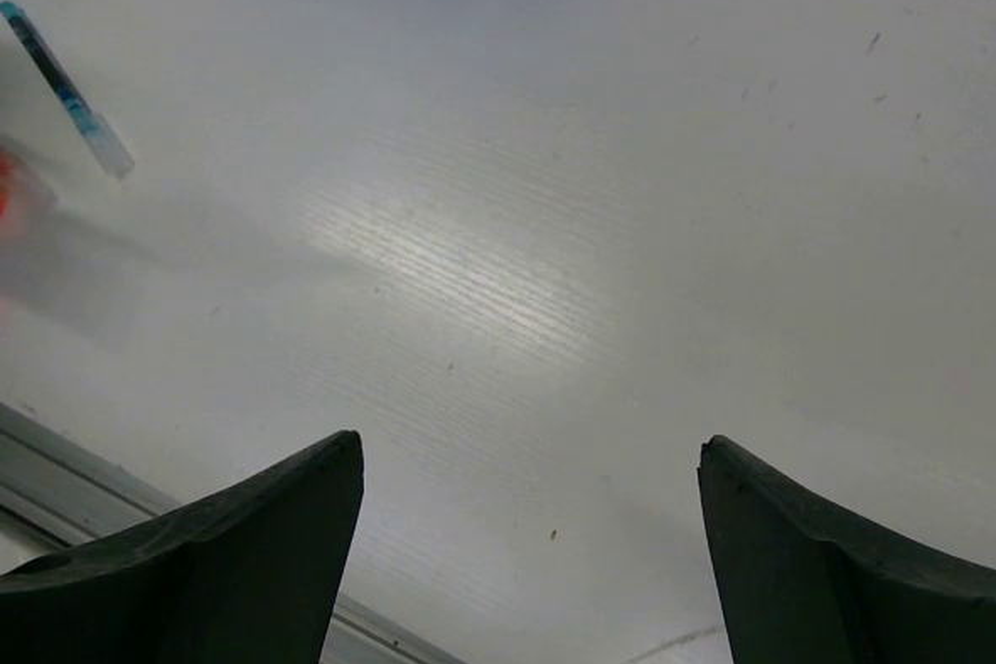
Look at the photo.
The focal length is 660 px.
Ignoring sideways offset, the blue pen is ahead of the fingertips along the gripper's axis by 28 cm.
